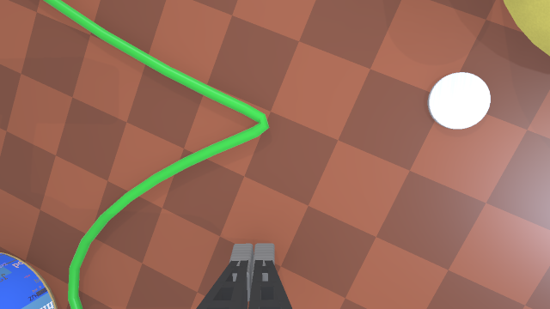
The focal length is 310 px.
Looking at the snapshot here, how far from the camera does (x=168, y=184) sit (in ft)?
0.494

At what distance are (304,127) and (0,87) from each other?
0.164 m

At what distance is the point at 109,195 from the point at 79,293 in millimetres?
60

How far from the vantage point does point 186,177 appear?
14.8 cm

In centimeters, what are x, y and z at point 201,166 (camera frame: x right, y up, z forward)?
(-3.5, -0.6, 14.6)

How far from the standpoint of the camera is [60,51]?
0.504 ft

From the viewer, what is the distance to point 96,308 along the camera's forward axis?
166 millimetres

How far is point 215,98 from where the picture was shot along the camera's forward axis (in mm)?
137

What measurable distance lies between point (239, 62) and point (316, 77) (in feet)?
0.117

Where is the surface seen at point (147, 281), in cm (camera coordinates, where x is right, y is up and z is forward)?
(-6.6, -6.6, 15.9)

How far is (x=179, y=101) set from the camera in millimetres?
145

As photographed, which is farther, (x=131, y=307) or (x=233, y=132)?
(x=131, y=307)

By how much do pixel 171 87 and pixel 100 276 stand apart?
0.356 ft

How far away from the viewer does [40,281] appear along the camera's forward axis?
164 mm

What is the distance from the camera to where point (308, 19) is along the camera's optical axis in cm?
13.0
